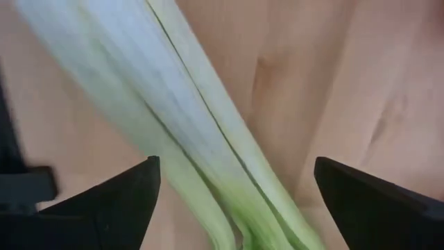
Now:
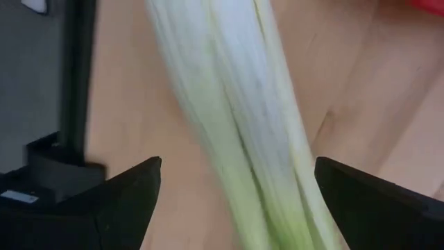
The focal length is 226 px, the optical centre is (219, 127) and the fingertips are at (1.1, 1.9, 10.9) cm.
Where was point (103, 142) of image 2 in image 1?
[39, 143]
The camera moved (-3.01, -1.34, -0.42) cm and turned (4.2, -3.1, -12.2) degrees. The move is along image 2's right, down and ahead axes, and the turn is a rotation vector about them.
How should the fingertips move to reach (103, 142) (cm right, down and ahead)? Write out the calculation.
Same point in image 1: (39, 143)
Lens distortion: small
With the camera's turn undone = (39, 143) rotated by (-4.2, 3.1, 12.2) degrees = (57, 123)
Disparity in x = 57 − 103 = -46 px
Pixels from centre = 57 − 219 = -162 px
Depth = (focal length × move right − pixels from centre × move ahead) ÷ disparity = (226 × (-3.01) − (-162) × (-0.42)) ÷ (-46) = (-680.26 − 68.04) ÷ (-46) = -748.3 ÷ (-46) = 16.3 cm
Right of the camera = (x − centre x) × depth ÷ focal length = (103 − 219) × 16.3 ÷ 226 = -8.4 cm
Down from the camera = (y − centre y) × depth ÷ focal length = (142 − 127) × 16.3 ÷ 226 = 1.1 cm
From the fingertips = (right, down, depth) − fingertips = (-8.4, 1.1, 16.3) − (1.1, 1.9, 10.9) = (-9.5, -0.8, 5.4) cm
Between the fingers? no
